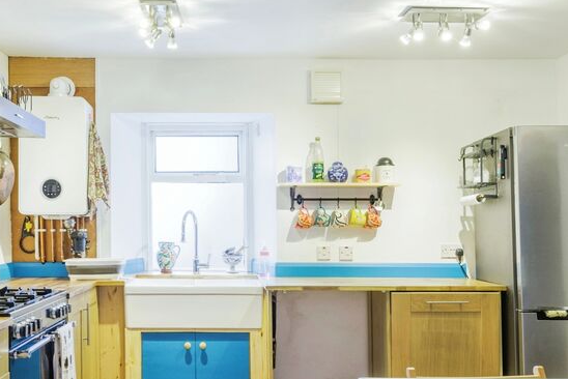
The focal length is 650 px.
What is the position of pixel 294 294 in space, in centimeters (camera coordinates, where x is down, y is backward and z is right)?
(69, -430, 7)

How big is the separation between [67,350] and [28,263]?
54.4 inches

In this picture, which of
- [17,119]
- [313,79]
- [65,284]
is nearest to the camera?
[17,119]

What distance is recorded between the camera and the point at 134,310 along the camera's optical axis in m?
3.77

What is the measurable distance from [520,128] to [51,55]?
2870 mm

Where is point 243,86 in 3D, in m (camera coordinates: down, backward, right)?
(-0.67, -4.32, -0.27)

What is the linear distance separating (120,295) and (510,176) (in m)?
2.34

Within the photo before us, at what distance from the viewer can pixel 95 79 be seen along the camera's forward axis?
423 centimetres

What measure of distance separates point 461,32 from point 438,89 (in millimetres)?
614

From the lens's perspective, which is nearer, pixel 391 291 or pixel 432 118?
pixel 391 291

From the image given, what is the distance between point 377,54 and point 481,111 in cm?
80

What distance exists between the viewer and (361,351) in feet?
14.1

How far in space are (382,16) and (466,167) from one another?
4.05 feet

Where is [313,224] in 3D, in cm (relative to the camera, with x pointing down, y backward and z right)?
(23, -429, 19)

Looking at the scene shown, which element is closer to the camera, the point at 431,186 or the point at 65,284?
the point at 65,284

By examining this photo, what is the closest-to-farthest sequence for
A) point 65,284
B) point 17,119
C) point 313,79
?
point 17,119 < point 65,284 < point 313,79

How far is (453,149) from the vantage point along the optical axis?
4423mm

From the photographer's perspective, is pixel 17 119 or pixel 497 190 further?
pixel 497 190

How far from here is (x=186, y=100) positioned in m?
4.28

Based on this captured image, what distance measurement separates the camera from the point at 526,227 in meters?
3.68

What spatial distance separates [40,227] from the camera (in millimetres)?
4107

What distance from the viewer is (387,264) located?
14.2 feet

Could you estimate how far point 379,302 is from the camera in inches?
153
